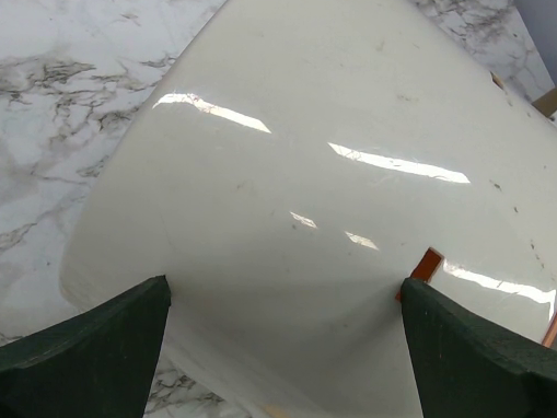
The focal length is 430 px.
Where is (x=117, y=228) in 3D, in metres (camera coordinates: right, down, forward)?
(-0.053, 0.006, 0.144)

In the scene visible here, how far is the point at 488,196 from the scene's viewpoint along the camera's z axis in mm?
151

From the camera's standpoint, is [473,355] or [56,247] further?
[56,247]

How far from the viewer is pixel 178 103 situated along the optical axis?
140mm

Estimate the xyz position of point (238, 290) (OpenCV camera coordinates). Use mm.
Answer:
(-13, 27, 143)

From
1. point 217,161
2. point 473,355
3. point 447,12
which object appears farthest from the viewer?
point 447,12

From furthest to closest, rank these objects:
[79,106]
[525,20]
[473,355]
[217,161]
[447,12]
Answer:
1. [525,20]
2. [447,12]
3. [79,106]
4. [217,161]
5. [473,355]

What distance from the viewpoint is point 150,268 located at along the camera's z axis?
0.146 m

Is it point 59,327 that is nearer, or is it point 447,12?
point 59,327

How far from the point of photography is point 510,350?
80mm

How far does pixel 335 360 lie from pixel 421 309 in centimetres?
4.2

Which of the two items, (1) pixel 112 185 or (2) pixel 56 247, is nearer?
(1) pixel 112 185

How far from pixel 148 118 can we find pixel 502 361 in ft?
0.393

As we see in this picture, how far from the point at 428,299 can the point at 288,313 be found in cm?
4.8

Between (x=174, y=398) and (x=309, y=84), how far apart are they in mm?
274

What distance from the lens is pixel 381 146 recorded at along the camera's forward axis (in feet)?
0.474

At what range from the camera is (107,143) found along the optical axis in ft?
1.212

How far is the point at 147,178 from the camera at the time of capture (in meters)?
0.140

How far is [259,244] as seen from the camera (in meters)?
0.140

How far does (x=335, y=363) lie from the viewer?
0.488 ft

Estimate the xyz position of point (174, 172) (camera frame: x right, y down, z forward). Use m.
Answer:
(-0.033, -0.012, 0.140)

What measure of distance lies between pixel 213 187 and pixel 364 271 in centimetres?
5.7

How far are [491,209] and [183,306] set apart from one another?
11.5 cm
